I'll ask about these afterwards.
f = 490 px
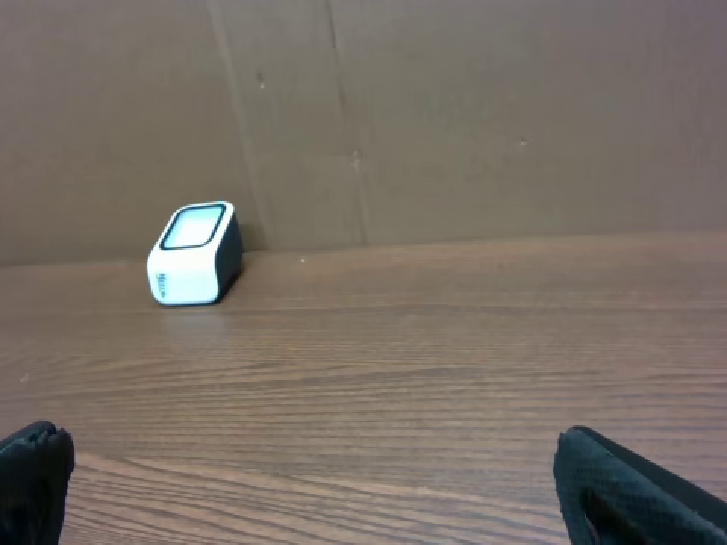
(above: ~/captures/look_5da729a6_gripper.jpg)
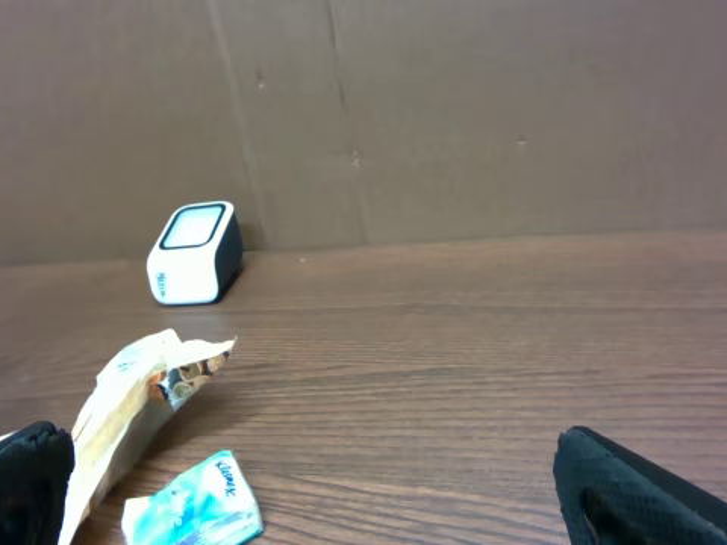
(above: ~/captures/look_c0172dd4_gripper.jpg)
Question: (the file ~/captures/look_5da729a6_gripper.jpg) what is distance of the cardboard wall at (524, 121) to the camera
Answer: approx. 55.1 cm

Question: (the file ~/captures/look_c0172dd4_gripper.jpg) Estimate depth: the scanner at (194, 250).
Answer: approx. 55.4 cm

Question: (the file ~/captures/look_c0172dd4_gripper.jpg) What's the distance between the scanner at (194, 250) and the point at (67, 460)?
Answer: approx. 48.8 cm

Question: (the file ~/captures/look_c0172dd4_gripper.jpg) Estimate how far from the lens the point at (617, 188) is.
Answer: approx. 56.4 cm

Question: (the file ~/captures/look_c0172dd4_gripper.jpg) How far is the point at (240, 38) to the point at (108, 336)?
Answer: approx. 38.1 cm

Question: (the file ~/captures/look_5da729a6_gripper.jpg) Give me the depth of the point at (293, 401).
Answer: approx. 39.4 cm

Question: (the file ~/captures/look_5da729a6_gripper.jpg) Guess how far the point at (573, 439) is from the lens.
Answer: approx. 9.3 cm

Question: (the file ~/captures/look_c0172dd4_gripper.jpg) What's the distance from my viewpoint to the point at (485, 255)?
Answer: approx. 57.8 cm

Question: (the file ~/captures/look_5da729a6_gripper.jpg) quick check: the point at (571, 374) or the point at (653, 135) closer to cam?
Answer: the point at (571, 374)

